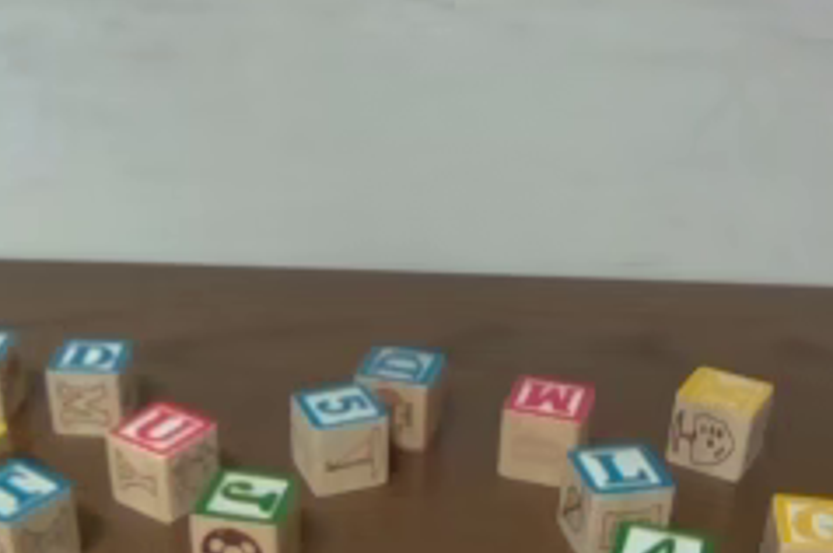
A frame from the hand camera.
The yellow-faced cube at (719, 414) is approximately 3.5 centimeters in width.
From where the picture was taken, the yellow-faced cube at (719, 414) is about 43.9 centimeters away.
